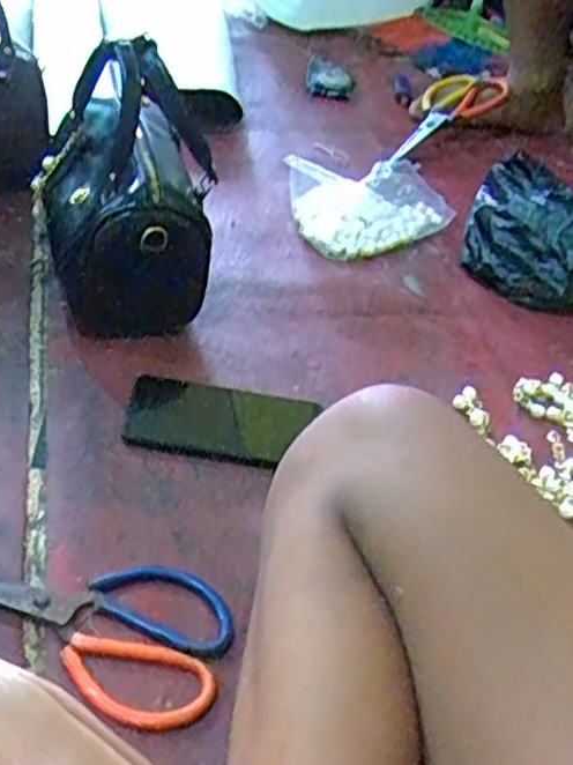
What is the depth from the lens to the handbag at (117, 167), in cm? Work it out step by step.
Edge pixels: (108, 41), (152, 335)
Actual size parallel to the image plane ~ 27.1 cm
Size in pixels = sqrt((152 - 108)**2 + (335 - 41)**2) = 297 px
Focal length ~ 800 px
Distance from the camera = focal length * actual size / size in pixels = 800 * 27.1 / 297 = 73.0 cm
